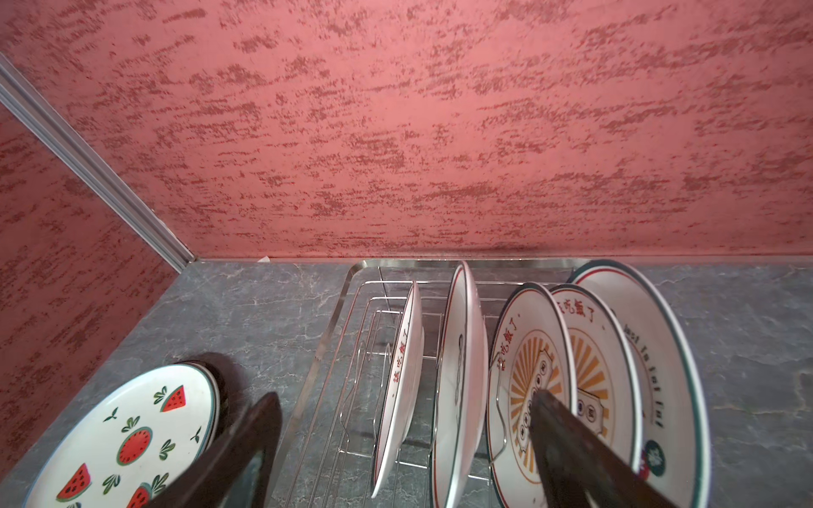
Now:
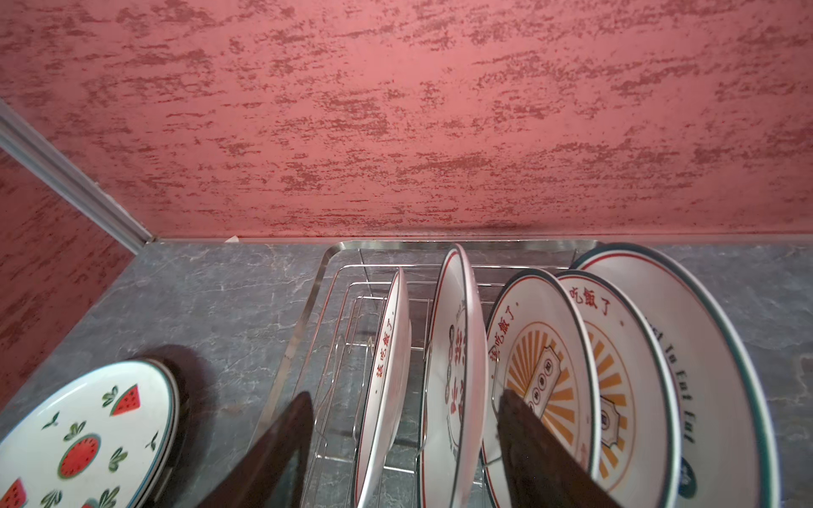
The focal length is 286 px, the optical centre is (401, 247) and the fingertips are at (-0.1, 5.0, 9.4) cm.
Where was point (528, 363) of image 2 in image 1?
[527, 366]
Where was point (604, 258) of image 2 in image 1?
[591, 273]
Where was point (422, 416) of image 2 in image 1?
[434, 418]
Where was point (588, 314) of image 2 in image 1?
[578, 322]
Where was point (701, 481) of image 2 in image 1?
[668, 460]
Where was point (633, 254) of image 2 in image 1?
[613, 269]
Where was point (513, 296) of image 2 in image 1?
[515, 308]
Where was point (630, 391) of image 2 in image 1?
[611, 386]
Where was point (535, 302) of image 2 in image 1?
[533, 313]
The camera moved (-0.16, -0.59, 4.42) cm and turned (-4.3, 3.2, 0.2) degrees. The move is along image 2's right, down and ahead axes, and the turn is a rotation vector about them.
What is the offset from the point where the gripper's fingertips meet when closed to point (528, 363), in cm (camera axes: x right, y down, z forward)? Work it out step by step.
In image 1: (527, 366)
Lens distortion: small
Corrected for the turn = (527, 366) rotated by (4.3, -3.2, -0.2) degrees = (506, 339)
Disparity in y = 339 − 363 = -24 px
Pixels from centre = 339 − 247 = 92 px
Depth = (focal length × move down − pixels from centre × move ahead) / disparity = (286 × (-0.59) − 92 × 4.42) / (-24) = (-168.74 − 406.64) / (-24) = -575.38 / (-24) = 24.0 cm
Right of the camera ≈ 10.7 cm
Down from the camera ≈ 9.1 cm
From the fingertips = (right, down, depth) − fingertips = (10.7, 9.1, 24.0) − (-0.1, 5.0, 9.4) = (10.8, 4.1, 14.6) cm
Between the fingers? no
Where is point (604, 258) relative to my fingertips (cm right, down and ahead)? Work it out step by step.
In image 1: (591, 273)
Lens distortion: small
Corrected for the turn = (591, 273) rotated by (4.3, -3.2, -0.2) degrees = (568, 250)
Disparity in x = 568 − 604 = -36 px
Pixels from centre = 568 − 401 = 167 px
Depth = (focal length × move right − pixels from centre × move ahead) / disparity = (286 × (-0.16) − 167 × 4.42) / (-36) = (-45.76 − 738.14) / (-36) = -783.9 / (-36) = 21.8 cm
Right of the camera = (x − centre x) × depth / focal length = (604 − 401) × 21.8 / 286 = 15.5 cm
Down from the camera = (y − centre y) × depth / focal length = (258 − 247) × 21.8 / 286 = 0.8 cm
From the fingertips = (right, down, depth) − fingertips = (15.5, 0.8, 21.8) − (-0.1, 5.0, 9.4) = (15.6, -4.2, 12.4) cm
Between the fingers? no
